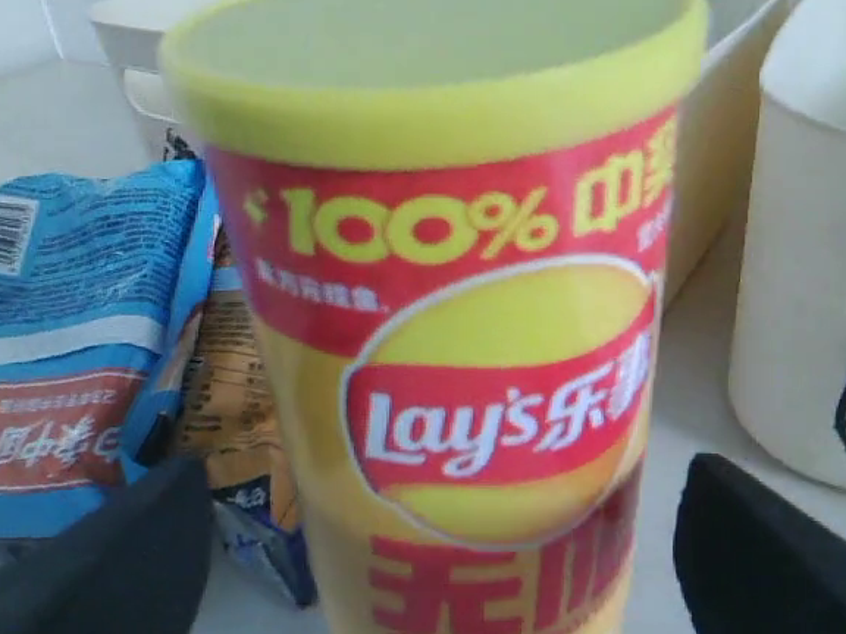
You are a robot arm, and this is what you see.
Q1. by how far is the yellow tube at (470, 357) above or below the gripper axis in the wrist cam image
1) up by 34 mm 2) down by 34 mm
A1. 1) up by 34 mm

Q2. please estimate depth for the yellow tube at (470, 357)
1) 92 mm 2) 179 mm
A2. 1) 92 mm

